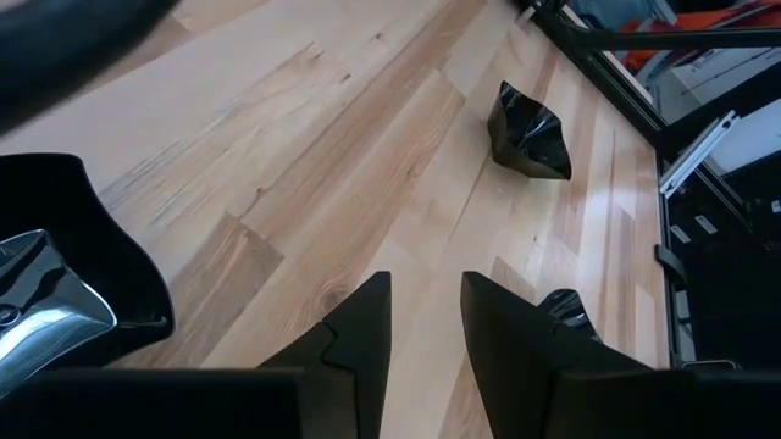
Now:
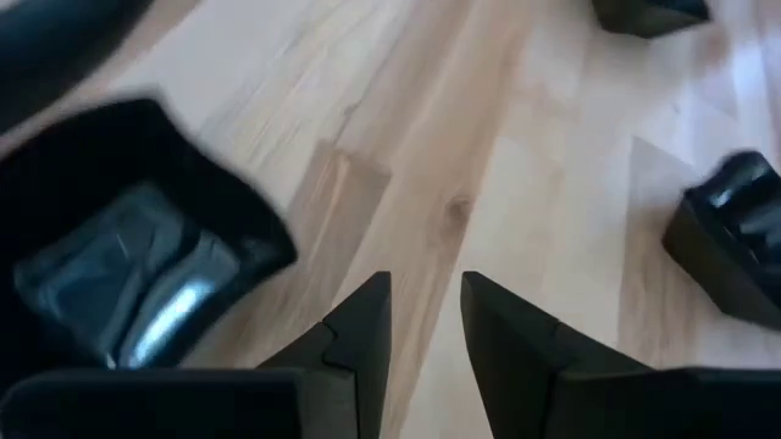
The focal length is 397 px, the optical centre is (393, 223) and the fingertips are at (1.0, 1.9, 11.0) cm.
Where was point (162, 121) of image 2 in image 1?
[79, 177]
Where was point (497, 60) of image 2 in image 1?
[403, 169]
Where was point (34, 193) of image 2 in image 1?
out of view
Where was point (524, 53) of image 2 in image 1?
[428, 167]
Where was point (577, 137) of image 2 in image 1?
[452, 250]
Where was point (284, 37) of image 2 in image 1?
[220, 110]
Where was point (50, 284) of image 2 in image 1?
out of view
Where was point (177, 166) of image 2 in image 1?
[81, 220]
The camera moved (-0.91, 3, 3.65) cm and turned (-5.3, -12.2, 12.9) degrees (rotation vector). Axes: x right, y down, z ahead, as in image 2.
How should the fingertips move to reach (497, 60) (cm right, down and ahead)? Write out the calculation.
Same point in image 1: (403, 169)
Lens distortion: small
Without the rotation = (403, 169) rotated by (5.3, 12.2, -12.9) degrees = (472, 119)
Parallax in y = 119 - 60 = 59 px
Pixels from centre = 119 - 223 = -104 px
Depth = (focal length * move down - pixels from centre * move ahead) / parallax = (397 * 3 - (-104) * 3.65) / 59 = (1191 - (-379.6)) / 59 = 1570.6 / 59 = 26.6 cm
Right of the camera = (x - centre x) * depth / focal length = (497 - 393) * 26.6 / 397 = 7.0 cm
Down from the camera = (y - centre y) * depth / focal length = (60 - 223) * 26.6 / 397 = -10.9 cm
From the fingertips = (right, down, depth) - fingertips = (7.0, -10.9, 26.6) - (1.0, 1.9, 11.0) = (6.0, -12.8, 15.6) cm
Between the fingers? no
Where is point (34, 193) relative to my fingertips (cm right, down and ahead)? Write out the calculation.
Same point in image 1: out of view, so can't triangulate
Depth ≈ 13.6 cm
Right of the camera ≈ -12.5 cm
Down from the camera ≈ -1.1 cm
From the fingertips = (right, down, depth) - fingertips = (-12.5, -1.1, 13.6) - (1.0, 1.9, 11.0) = (-13.5, -3.0, 2.6) cm
Between the fingers? no
